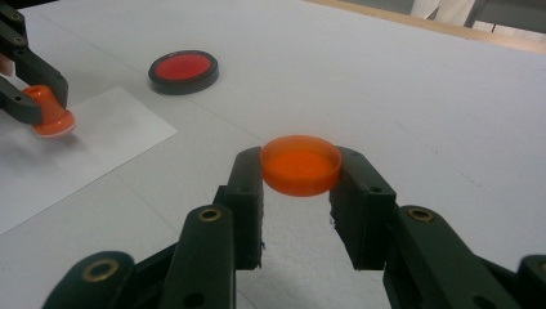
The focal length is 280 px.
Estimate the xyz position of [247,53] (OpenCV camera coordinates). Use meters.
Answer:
(-0.029, -0.117, 0.324)

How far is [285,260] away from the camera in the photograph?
0.150m

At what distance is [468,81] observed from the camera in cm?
27.1

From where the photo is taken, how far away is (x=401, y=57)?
30.9cm

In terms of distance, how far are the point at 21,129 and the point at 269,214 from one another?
0.228 m

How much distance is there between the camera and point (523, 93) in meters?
0.254

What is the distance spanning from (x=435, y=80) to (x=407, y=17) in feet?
0.733

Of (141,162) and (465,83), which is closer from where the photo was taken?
(141,162)

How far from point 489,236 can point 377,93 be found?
0.148 m

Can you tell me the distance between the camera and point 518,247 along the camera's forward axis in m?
0.152

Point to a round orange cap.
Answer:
(300, 165)

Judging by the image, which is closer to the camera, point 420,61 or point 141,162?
point 141,162

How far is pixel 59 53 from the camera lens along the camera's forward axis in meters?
0.334

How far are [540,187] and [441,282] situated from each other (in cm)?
19.5

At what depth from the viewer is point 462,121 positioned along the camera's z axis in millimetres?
229

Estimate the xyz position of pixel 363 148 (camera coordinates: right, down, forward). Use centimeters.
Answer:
(6.8, -0.4, 20.9)

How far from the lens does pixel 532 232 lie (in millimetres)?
158

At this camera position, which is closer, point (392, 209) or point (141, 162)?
point (392, 209)
